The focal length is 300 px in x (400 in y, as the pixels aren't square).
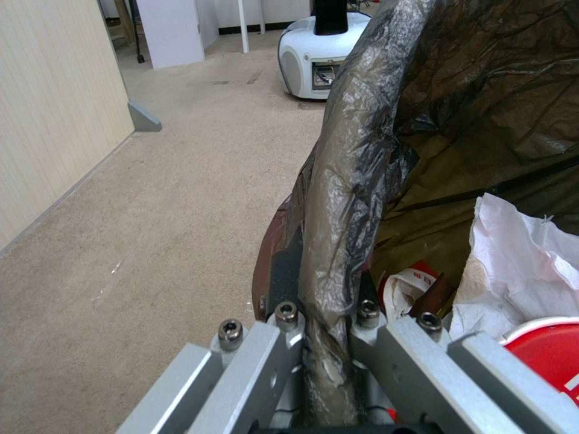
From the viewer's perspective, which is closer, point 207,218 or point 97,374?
point 97,374

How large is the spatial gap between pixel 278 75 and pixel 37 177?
1171mm

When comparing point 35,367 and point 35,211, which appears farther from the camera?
point 35,211

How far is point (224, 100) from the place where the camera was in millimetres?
1496

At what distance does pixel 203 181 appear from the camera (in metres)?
1.016

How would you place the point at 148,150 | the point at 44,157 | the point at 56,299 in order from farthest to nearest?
1. the point at 148,150
2. the point at 44,157
3. the point at 56,299

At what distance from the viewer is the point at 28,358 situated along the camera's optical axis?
2.047 feet

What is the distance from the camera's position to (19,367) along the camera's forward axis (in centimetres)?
61.3

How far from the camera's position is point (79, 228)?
904mm

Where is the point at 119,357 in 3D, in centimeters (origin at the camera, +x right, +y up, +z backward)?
(-35.6, -21.5, -61.3)

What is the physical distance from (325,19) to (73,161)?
1.078m

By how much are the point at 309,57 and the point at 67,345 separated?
1.103m

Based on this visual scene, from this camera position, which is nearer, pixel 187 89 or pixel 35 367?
pixel 35 367

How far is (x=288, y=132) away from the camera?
1189 mm

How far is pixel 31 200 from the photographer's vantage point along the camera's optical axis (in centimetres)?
85.8

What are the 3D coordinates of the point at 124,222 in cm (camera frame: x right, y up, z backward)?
(-50.9, -0.5, -90.5)

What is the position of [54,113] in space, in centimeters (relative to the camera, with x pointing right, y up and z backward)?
(-75.2, 25.9, -93.3)

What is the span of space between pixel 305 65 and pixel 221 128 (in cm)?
41.6

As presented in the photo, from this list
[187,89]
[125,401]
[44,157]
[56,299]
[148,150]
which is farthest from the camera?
[187,89]

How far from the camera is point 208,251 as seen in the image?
0.794 m

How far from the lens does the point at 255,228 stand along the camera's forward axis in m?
0.840

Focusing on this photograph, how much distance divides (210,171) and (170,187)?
0.141 metres

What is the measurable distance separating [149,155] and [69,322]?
62.4 cm
